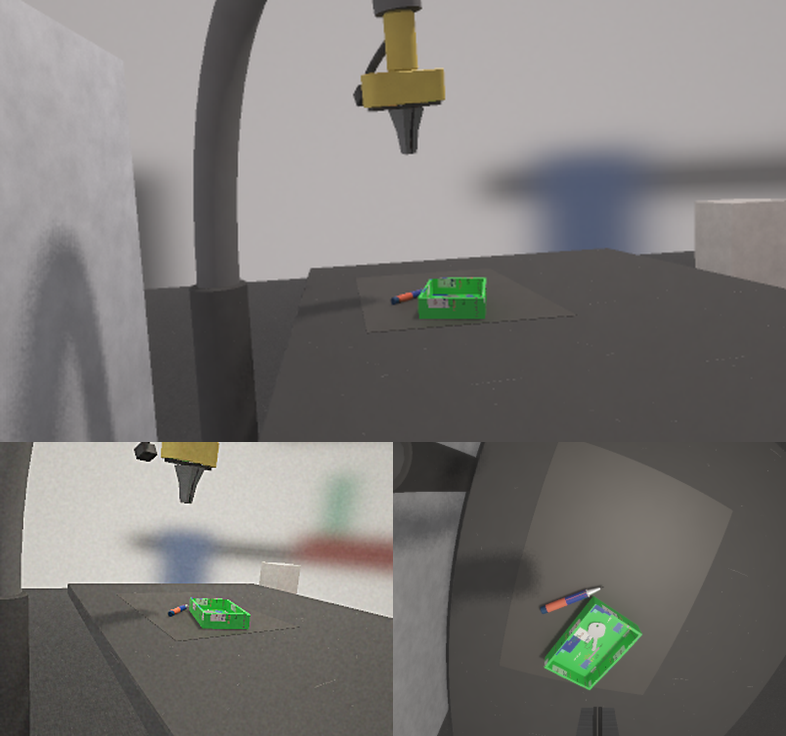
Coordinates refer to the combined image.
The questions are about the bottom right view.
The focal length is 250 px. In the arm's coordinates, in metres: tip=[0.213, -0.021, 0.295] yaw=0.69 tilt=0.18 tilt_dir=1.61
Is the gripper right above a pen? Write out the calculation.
Pen: at (568, 600)
Going straight down, the gripper lands at: (580, 585)
Offset right in the image: about -0.016 m
Offset up in the image: about -0.016 m
Image right, in the arm's axes = (cos(yaw), sin(yaw)) = (cos(0.69), sin(0.69)) = (0.771, 0.637)
Image up, in the arm's axes = (-sin(yaw), cos(yaw)) = (-0.637, 0.771)
Move = offset right * image right + offset up * image up = -0.016 * (0.771, 0.637) + (-0.016) * (-0.637, 0.771) = (-0.002, -0.023) m
Goal = tip + move = (0.213, -0.021) + (-0.002, -0.023) = (0.211, -0.044) m
Distance to move = sqrt((-0.002)^2 + (-0.023)^2) = 0.023 m
Lined up (within 0.02 m)? 0.023 >= 0.02, so no
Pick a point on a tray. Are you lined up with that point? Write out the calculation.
Tray: at (580, 646)
Going straight down, the gripper lands at: (580, 585)
Offset right in the image: about -0.003 m
Offset up in the image: about -0.095 m
Image right, in the arm's axes = (cos(yaw), sin(yaw)) = (cos(0.69), sin(0.69)) = (0.771, 0.637)
Image up, in the arm's axes = (-sin(yaw), cos(yaw)) = (-0.637, 0.771)
Move = offset right * image right + offset up * image up = -0.003 * (0.771, 0.637) + (-0.095) * (-0.637, 0.771) = (0.058, -0.075) m
Goal = tip + move = (0.213, -0.021) + (0.058, -0.075) = (0.271, -0.096) m
Distance to move = sqrt(0.058^2 + (-0.075)^2) = 0.095 m
Lined up (within 0.02 m)? 0.095 >= 0.02, so no
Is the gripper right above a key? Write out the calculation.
Key: at (595, 631)
Going straight down, the gripper lands at: (580, 585)
Offset right in the image: about 0.020 m
Offset up in the image: about -0.068 m
Image right, in the arm's axes = (cos(yaw), sin(yaw)) = (cos(0.69), sin(0.69)) = (0.771, 0.637)
Image up, in the arm's axes = (-sin(yaw), cos(yaw)) = (-0.637, 0.771)
Move = offset right * image right + offset up * image up = 0.020 * (0.771, 0.637) + (-0.068) * (-0.637, 0.771) = (0.059, -0.040) m
Goal = tip + move = (0.213, -0.021) + (0.059, -0.040) = (0.272, -0.061) m
Distance to move = sqrt(0.059^2 + (-0.040)^2) = 0.071 m
Lined up (within 0.02 m)? 0.071 >= 0.02, so no
